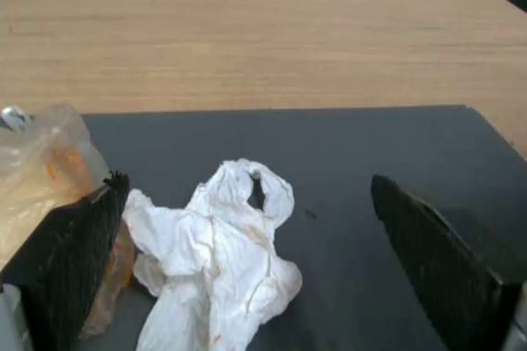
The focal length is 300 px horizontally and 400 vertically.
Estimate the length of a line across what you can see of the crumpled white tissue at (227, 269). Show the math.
Real size ≈ 8.5 cm
Edges: (133, 272), (298, 267)
Size in the image = sqrt((298 - 133)^2 + (272 - 267)^2) = 165 px
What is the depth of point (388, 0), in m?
0.452
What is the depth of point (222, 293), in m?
0.133
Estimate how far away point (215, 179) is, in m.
0.176
